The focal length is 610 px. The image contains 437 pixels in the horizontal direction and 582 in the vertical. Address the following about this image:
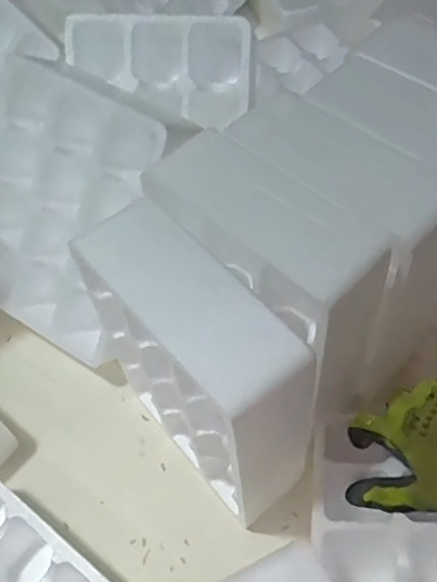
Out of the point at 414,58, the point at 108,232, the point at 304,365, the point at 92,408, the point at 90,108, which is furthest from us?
the point at 92,408

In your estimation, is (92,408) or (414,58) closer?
(414,58)

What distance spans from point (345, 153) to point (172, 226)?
210 millimetres

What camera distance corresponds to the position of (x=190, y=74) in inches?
24.55

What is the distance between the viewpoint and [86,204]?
0.577 meters

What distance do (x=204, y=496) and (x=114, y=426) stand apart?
116 millimetres

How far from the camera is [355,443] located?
0.510 m

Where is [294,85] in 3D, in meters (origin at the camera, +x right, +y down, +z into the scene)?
(0.097, -0.258, 0.788)

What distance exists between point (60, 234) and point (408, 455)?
376mm

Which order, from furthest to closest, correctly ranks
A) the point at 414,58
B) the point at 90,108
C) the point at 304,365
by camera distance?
the point at 90,108, the point at 414,58, the point at 304,365

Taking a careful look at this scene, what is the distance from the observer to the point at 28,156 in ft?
1.954

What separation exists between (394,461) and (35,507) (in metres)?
0.332

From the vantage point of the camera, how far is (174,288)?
1.295 feet

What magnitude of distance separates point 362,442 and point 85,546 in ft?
0.872

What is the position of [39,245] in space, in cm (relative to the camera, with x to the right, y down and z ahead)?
(-17.4, -4.3, 60.7)

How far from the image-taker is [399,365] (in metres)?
0.589

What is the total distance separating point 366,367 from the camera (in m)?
0.591

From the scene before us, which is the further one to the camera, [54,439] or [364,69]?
[54,439]

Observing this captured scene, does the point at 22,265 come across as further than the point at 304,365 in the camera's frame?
Yes

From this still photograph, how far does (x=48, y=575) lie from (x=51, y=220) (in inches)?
12.57

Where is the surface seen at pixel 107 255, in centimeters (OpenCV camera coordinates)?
(-7.4, -2.3, 41.4)

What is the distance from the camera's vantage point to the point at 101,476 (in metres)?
0.572

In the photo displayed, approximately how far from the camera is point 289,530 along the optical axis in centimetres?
52.9
